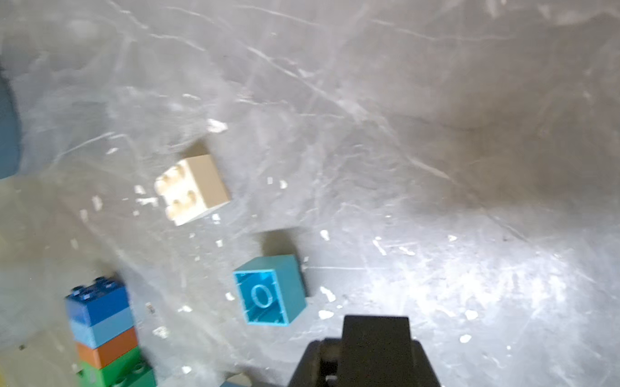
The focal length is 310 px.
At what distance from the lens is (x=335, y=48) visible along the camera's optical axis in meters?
0.154

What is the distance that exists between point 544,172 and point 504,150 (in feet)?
0.058

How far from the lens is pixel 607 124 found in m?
0.100

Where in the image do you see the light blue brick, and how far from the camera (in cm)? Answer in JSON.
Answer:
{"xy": [269, 291], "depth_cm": 18.4}

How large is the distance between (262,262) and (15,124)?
0.314 m

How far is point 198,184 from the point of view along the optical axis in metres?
0.202

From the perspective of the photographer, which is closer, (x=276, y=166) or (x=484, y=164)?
(x=484, y=164)

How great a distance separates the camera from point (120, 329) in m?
0.311

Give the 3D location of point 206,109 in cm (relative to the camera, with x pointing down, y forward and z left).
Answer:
(-5.1, 21.1, 6.5)

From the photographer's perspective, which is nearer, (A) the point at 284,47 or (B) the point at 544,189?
(B) the point at 544,189

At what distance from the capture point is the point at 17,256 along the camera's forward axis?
431mm

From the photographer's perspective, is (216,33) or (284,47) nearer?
(284,47)

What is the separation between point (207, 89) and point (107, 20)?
0.105 meters

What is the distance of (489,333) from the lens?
0.465ft

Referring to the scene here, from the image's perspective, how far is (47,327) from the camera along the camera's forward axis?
43.7 cm

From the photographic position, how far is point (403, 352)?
75 mm

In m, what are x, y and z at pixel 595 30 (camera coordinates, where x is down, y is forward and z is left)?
(-0.056, 0.097, -0.105)

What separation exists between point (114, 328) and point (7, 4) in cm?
28.1
